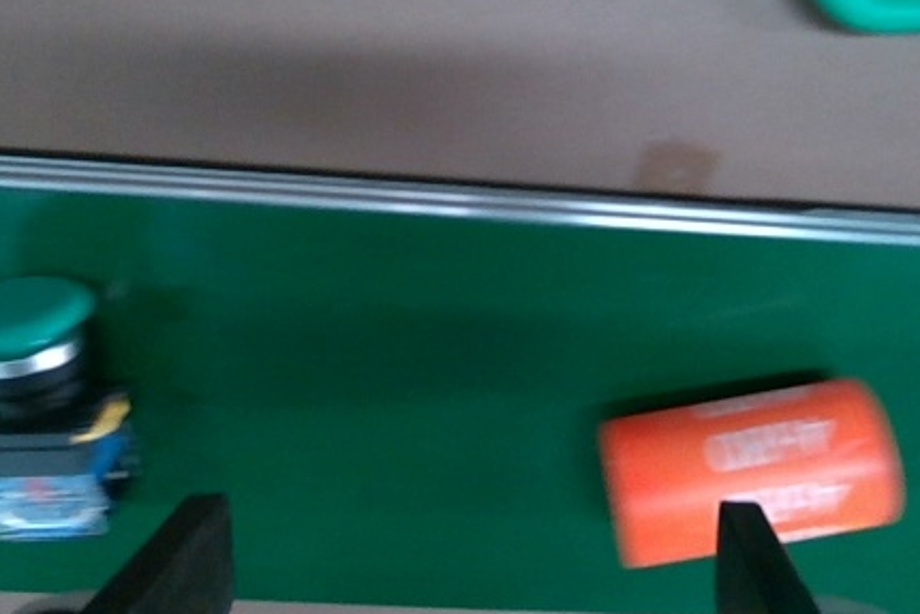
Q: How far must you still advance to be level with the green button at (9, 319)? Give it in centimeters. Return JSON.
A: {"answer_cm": 8.1}
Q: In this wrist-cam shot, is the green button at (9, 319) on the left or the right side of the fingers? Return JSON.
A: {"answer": "left"}
